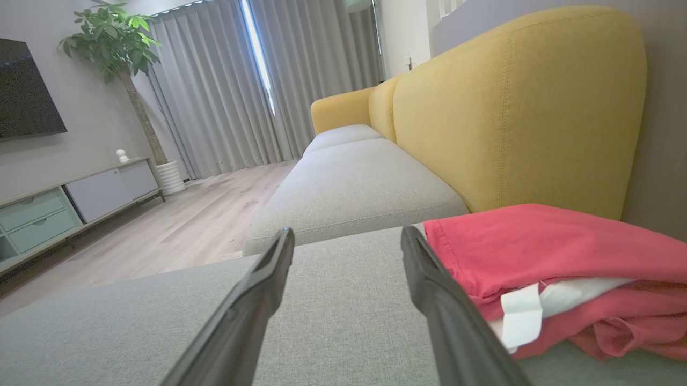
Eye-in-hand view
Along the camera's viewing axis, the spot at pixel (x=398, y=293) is 28.4 centimetres out.
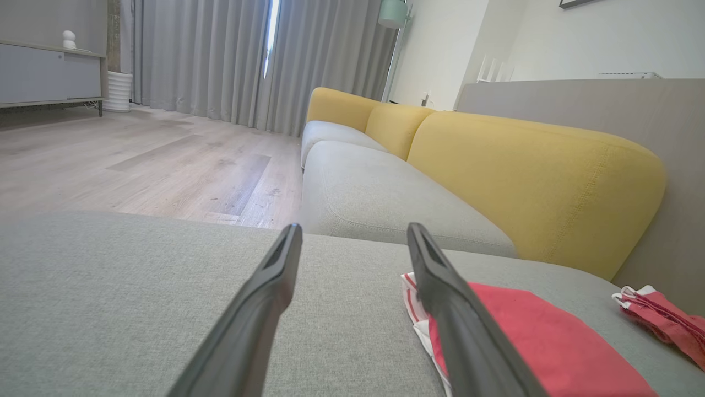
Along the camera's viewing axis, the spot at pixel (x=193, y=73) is 311.0 centimetres out.
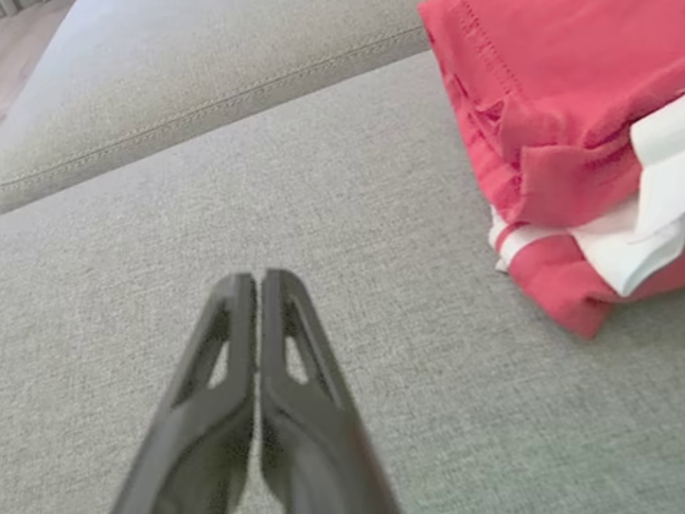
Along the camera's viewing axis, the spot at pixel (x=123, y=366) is 24.8 centimetres out.
